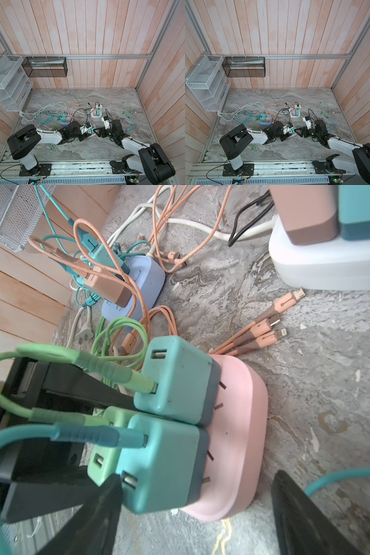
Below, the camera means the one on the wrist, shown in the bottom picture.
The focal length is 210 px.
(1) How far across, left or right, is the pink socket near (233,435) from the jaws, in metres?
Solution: right 0.025 m
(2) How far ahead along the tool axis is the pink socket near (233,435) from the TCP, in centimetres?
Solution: approximately 2.6 cm
